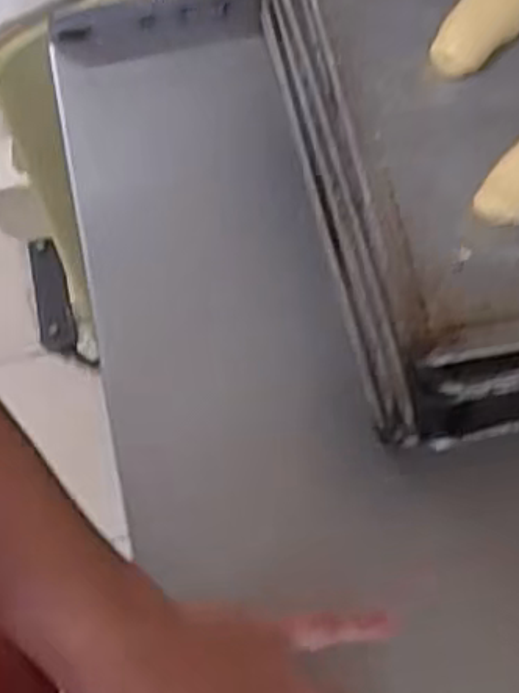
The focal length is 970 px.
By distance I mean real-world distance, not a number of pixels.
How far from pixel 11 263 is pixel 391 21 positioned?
132.5cm

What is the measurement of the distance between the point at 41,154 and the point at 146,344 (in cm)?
23.5

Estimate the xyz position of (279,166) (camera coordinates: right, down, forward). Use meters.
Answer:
(0.014, -0.129, 0.695)

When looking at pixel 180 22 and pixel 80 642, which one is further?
pixel 180 22

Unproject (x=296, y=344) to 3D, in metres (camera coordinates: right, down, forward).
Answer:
(0.030, -0.002, 0.803)

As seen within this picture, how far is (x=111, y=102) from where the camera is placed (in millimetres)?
683

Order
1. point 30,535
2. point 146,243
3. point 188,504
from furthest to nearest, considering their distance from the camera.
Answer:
point 188,504 > point 146,243 > point 30,535

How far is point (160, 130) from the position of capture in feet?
2.267

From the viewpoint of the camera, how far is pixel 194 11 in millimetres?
675

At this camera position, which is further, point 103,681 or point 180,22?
point 180,22

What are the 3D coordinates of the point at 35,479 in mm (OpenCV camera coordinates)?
(-91, 54, 395)

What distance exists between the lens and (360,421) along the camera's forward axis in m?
0.833

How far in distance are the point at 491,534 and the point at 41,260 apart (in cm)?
93.3

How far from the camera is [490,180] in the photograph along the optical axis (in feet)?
1.397

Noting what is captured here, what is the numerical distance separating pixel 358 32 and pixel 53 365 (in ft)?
3.530

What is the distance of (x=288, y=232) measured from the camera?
73.9 centimetres

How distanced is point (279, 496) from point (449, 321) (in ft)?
1.559

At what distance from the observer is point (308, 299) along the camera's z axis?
779 millimetres

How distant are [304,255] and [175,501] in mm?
262

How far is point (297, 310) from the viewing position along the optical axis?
2.582 feet

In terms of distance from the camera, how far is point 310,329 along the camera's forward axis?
796 mm

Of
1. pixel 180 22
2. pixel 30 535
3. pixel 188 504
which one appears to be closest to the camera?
pixel 30 535
